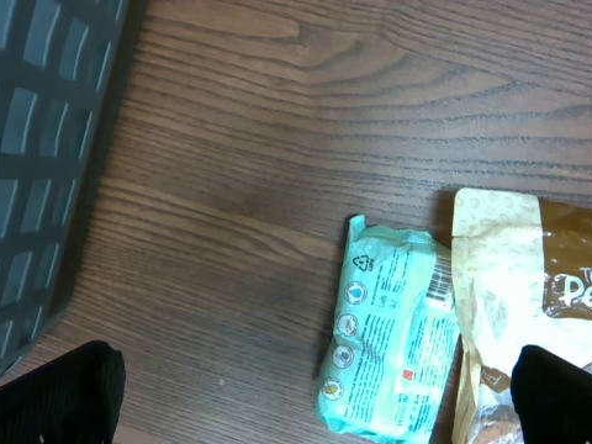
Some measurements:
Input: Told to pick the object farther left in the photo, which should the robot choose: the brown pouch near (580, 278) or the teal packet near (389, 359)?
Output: the teal packet
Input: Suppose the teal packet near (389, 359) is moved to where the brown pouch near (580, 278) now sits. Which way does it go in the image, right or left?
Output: right
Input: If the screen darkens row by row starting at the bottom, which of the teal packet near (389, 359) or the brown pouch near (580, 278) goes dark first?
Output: the teal packet
